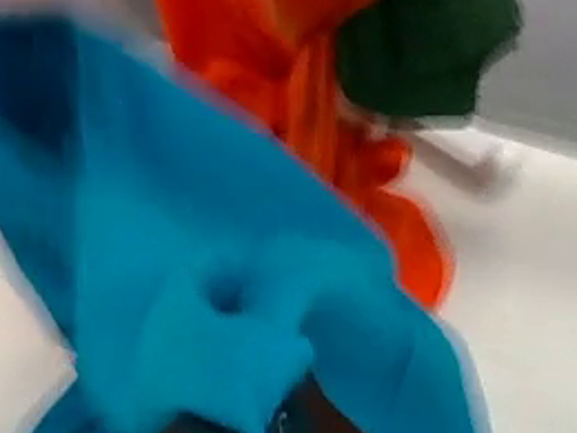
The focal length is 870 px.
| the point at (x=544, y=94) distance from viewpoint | 687mm |
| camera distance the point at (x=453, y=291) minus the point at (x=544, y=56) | -176mm |
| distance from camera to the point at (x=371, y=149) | 565mm |
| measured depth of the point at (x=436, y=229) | 561mm |
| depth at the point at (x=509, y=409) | 443mm |
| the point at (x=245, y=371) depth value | 117mm |
